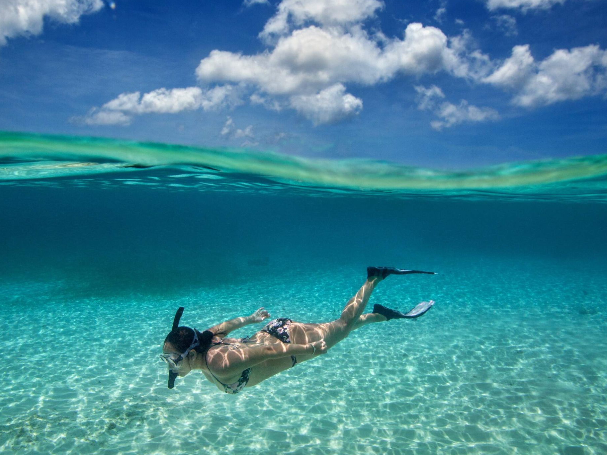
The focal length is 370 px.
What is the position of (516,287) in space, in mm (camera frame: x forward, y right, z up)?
(21073, 11257, -3150)

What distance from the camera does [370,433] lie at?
6867 millimetres

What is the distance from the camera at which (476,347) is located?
11040 mm

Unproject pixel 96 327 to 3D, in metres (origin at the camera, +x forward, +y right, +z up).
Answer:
(11.58, -6.78, -3.25)

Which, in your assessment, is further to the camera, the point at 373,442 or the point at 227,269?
the point at 227,269

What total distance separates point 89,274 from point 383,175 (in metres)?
17.0

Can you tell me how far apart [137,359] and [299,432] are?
4776 millimetres

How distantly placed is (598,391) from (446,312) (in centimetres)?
611

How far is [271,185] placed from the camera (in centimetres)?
2303

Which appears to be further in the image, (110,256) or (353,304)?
(110,256)

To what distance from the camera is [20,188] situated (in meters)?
30.0

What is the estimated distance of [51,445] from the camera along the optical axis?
5897 mm

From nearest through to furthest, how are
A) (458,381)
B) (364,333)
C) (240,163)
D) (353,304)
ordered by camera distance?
(353,304)
(458,381)
(364,333)
(240,163)

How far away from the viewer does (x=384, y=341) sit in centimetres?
1117

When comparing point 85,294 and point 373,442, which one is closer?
point 373,442

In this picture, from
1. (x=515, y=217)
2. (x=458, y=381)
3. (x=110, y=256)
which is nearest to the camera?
(x=458, y=381)

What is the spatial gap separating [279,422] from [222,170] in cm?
1245

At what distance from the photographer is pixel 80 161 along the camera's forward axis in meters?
14.8

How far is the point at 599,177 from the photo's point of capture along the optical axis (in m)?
17.0

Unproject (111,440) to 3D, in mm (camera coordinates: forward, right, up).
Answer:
(6112, -3273, -3606)

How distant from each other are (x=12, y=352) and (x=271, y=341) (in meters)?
8.70

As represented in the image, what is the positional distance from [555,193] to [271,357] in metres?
24.7

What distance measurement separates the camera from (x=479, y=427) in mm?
7218
